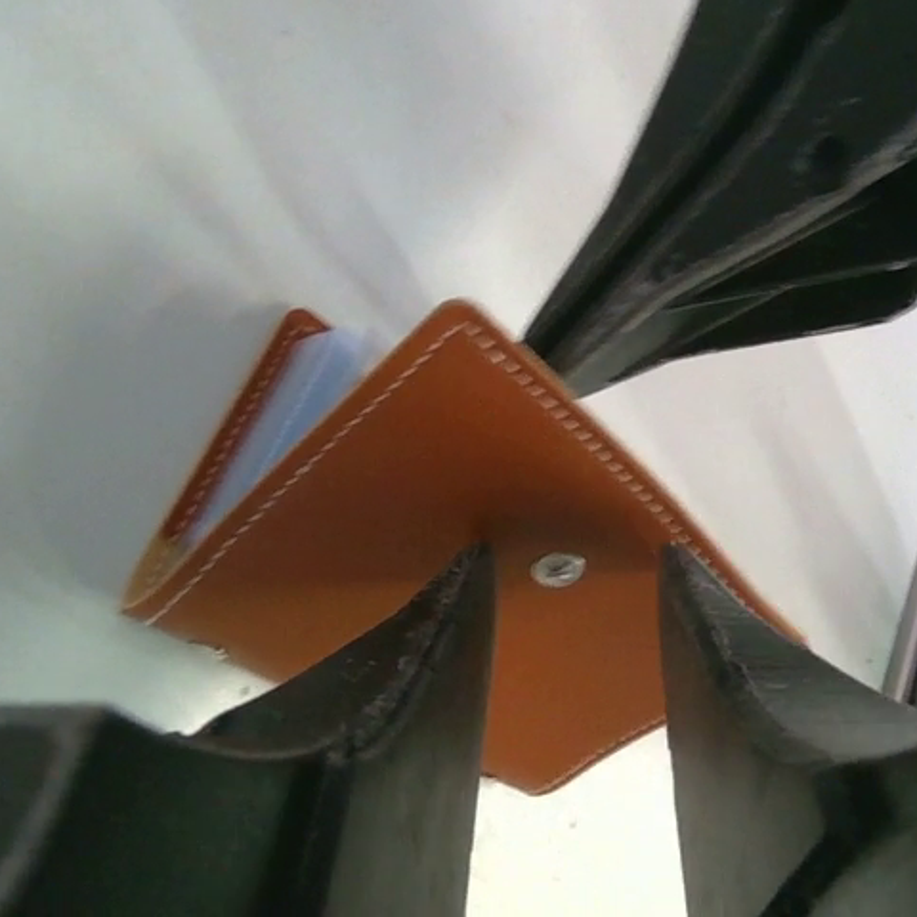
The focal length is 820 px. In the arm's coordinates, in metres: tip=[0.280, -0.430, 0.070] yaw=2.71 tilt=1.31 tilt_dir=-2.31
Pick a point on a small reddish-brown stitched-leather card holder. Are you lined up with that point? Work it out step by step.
Small reddish-brown stitched-leather card holder: pixel (457, 457)
Spot straight below the gripper: (574, 558)
Error right in the image ≈ -0.026 m
Error up in the image ≈ 0.013 m
Image right, in the arm's axes = (cos(yaw), sin(yaw)) = (cos(2.71), sin(2.71)) = (-0.908, 0.418)
Image up, in the arm's axes = (-sin(yaw), cos(yaw)) = (-0.418, -0.908)
Move = error right * image right + error up * image up = -0.026 * (-0.908, 0.418) + 0.013 * (-0.418, -0.908) = (0.018, -0.023) m
Target = tip + move = (0.280, -0.430) + (0.018, -0.023) = (0.298, -0.453) m
Distance to move = sqrt(0.018^2 + (-0.023)^2) = 0.029 m
Lined up (within 0.02 m)? 0.029 >= 0.02, so no
